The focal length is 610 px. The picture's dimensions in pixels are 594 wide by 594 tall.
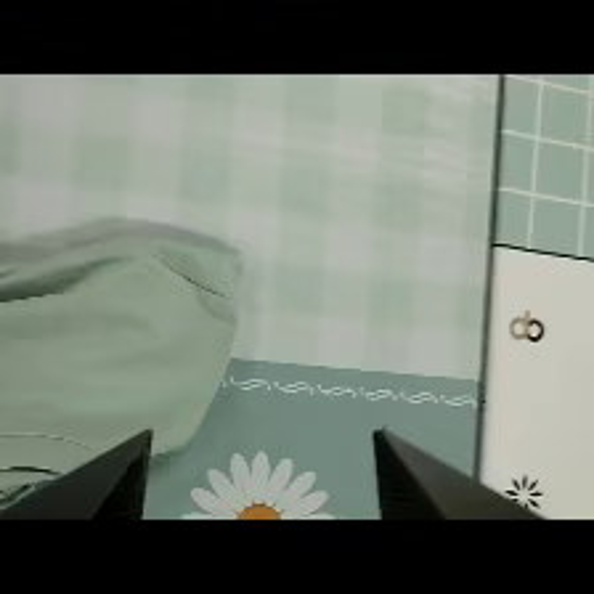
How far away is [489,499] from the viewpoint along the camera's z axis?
14.1cm

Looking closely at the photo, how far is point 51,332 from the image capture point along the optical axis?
46.3cm

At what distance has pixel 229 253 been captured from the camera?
19.27 inches

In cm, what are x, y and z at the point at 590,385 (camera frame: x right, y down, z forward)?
(30.1, 5.0, 55.2)

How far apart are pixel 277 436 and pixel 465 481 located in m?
0.35

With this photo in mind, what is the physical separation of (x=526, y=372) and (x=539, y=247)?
11.2 cm

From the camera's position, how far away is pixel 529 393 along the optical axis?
540 millimetres

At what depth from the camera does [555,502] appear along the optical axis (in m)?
0.55

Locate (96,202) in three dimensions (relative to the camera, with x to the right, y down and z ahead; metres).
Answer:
(-0.125, -0.099, 0.472)

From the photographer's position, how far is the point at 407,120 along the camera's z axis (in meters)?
0.52

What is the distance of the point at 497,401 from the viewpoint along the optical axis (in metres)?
0.53

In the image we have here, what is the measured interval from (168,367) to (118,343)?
0.141ft

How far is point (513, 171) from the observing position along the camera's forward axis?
1.769ft

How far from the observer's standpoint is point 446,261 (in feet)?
1.73

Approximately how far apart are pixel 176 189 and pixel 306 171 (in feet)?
0.36

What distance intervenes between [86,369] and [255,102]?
0.834ft

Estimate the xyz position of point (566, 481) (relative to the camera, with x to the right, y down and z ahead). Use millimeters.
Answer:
(276, 135, 547)

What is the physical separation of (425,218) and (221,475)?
0.28 meters
